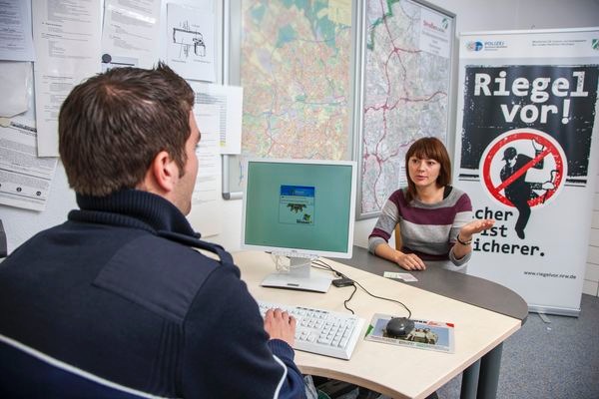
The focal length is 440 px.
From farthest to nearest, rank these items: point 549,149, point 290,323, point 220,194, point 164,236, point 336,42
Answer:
point 549,149 → point 336,42 → point 220,194 → point 290,323 → point 164,236

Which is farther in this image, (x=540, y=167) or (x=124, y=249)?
(x=540, y=167)

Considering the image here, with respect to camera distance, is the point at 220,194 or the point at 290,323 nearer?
the point at 290,323

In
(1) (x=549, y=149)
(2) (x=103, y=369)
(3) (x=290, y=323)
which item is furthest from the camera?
(1) (x=549, y=149)

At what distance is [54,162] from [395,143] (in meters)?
2.15

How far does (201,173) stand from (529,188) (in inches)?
94.0

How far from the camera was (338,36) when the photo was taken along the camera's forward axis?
2.50 metres

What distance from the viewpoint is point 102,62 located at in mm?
1650

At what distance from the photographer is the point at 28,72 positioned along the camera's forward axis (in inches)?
59.5

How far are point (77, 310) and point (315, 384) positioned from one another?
1750mm

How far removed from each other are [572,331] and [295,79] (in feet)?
8.32

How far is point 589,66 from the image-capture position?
9.94 ft

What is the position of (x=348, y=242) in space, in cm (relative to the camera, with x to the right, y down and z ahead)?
(18, 16, 161)

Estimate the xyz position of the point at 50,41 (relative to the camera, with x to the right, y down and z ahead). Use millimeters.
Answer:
(-881, -559, 1542)

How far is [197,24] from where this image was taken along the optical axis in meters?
1.90

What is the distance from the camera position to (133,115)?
2.45 ft

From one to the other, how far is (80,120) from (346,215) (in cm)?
104

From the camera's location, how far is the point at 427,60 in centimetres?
319

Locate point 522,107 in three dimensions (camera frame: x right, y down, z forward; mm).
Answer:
(1600, -662, 3127)

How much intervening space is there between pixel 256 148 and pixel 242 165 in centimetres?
12

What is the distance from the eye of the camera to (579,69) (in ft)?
10.0

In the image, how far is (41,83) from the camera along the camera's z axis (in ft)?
5.04

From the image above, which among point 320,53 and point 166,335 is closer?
point 166,335
